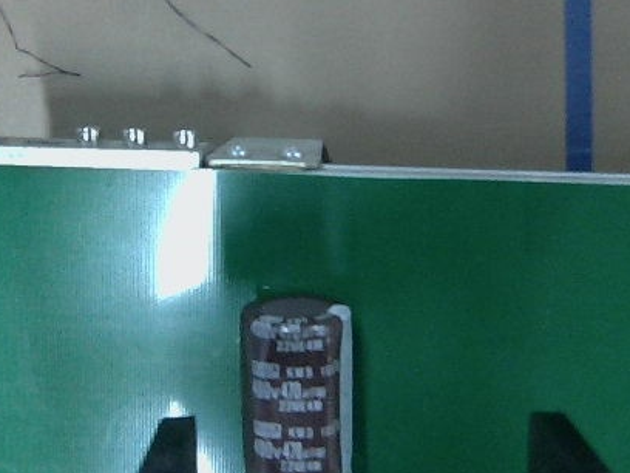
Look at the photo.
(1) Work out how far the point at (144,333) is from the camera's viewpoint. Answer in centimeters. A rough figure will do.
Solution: Around 21 cm
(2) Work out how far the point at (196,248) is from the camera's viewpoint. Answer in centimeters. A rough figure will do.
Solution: Around 21 cm
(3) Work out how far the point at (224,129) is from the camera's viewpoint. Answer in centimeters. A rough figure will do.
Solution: Around 27 cm
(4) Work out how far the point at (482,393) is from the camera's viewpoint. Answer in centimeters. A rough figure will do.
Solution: Around 22 cm
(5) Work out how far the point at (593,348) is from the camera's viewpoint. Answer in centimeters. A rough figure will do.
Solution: Around 21 cm
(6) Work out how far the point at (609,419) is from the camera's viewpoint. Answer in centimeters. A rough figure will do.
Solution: Around 22 cm
